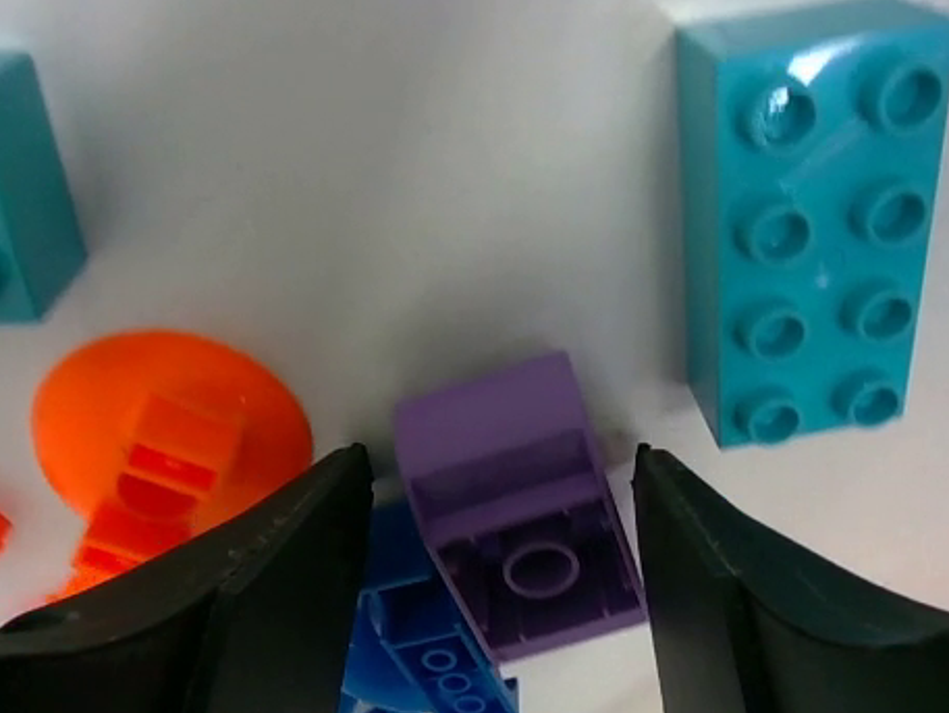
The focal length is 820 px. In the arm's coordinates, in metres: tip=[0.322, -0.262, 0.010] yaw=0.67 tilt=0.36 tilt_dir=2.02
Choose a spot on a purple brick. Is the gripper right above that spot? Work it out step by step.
Purple brick: pixel (501, 470)
Spot straight below the gripper: (498, 463)
Gap right in the picture ≈ 0.000 m
Gap up in the picture ≈ 0.013 m
Picture right, in the arm's axes = (cos(yaw), sin(yaw)) = (cos(0.67), sin(0.67)) = (0.784, 0.621)
Picture up, in the arm's axes = (-sin(yaw), cos(yaw)) = (-0.621, 0.784)
Move = gap right × picture right + gap up × picture up = 0.000 × (0.784, 0.621) + 0.013 × (-0.621, 0.784) = (-0.008, 0.010) m
New position = tip + move = (0.322, -0.262) + (-0.008, 0.010) = (0.314, -0.252) m
Length of the move = √((-0.008)² + 0.010²) = 0.013 m
Lined up (within 0.02 m)? 0.013 < 0.02, so yes
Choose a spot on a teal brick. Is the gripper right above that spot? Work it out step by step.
Teal brick: pixel (810, 107)
Spot straight below the gripper: (498, 463)
Gap right in the picture ≈ 0.041 m
Gap up in the picture ≈ 0.067 m
Picture right, in the arm's axes = (cos(yaw), sin(yaw)) = (cos(0.67), sin(0.67)) = (0.784, 0.621)
Picture up, in the arm's axes = (-sin(yaw), cos(yaw)) = (-0.621, 0.784)
Move = gap right × picture right + gap up × picture up = 0.041 × (0.784, 0.621) + 0.067 × (-0.621, 0.784) = (-0.009, 0.078) m
New position = tip + move = (0.322, -0.262) + (-0.009, 0.078) = (0.313, -0.184) m
Length of the move = √((-0.009)² + 0.078²) = 0.079 m
Lined up (within 0.02 m)? 0.079 ≥ 0.02, so no
